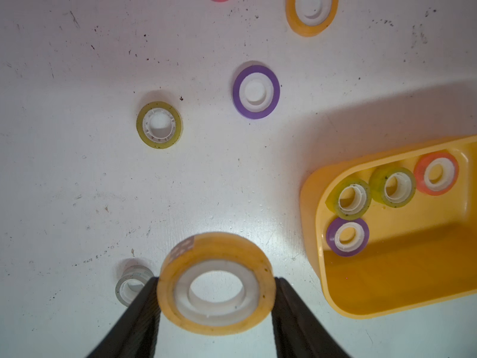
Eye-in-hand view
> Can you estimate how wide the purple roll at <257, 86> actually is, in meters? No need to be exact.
0.05
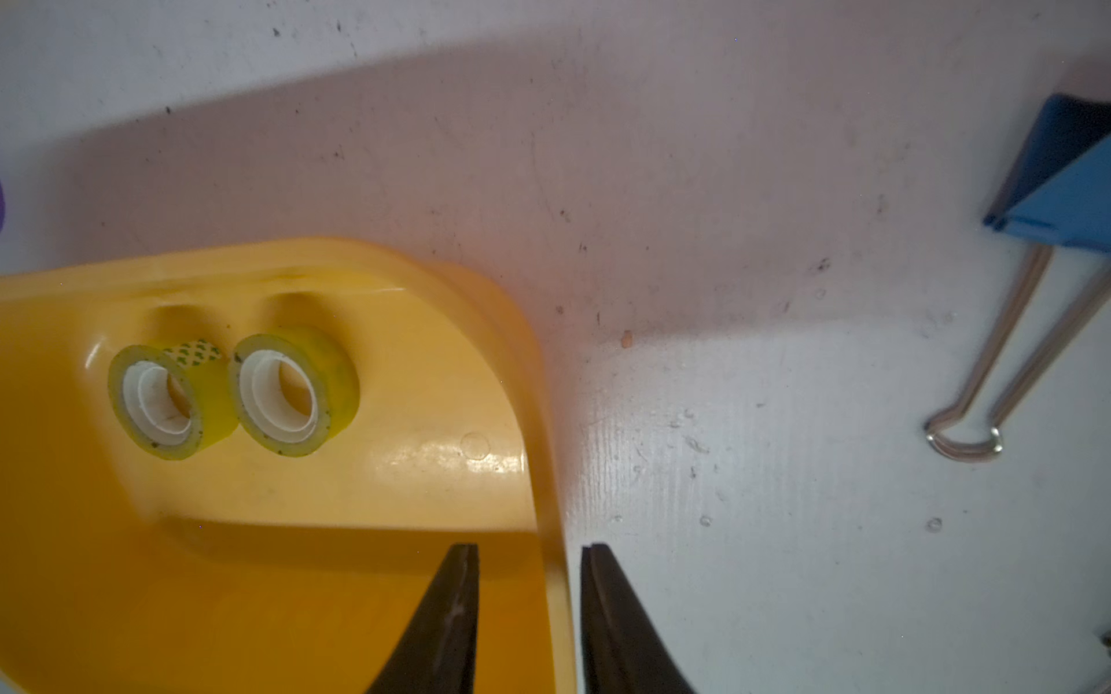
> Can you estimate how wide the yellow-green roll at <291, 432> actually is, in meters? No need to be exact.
0.05
